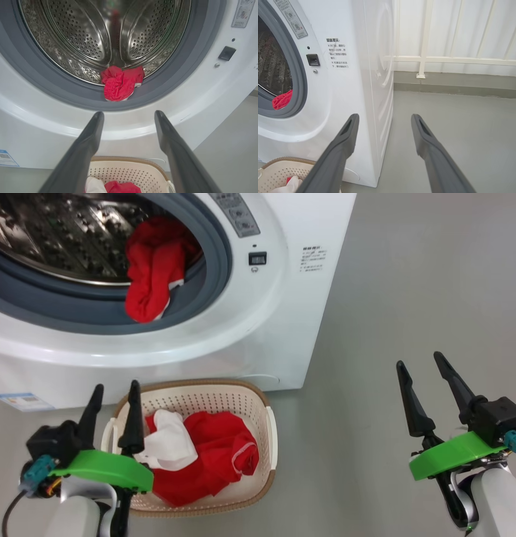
1. More than 0.5 metres between the camera and point (364, 92)? Return a boolean.
False
2. From the camera, how far is point (337, 81)?
That's 0.242 metres.
3. How do point (482, 69) and point (334, 11) compare, which is closer to the camera?
The closer one is point (334, 11).
4. What's the distance from my viewpoint to point (418, 37)?
Around 1.138 metres.
5. Which is nearer in depth, the railing located at (464, 61) or point (358, 93)?
The closer one is point (358, 93).
6. Camera-to-point (289, 123) range?
Looks like 0.365 metres.
7. Now find how far the railing located at (464, 61) is from point (289, 123).
I get 1.203 metres.
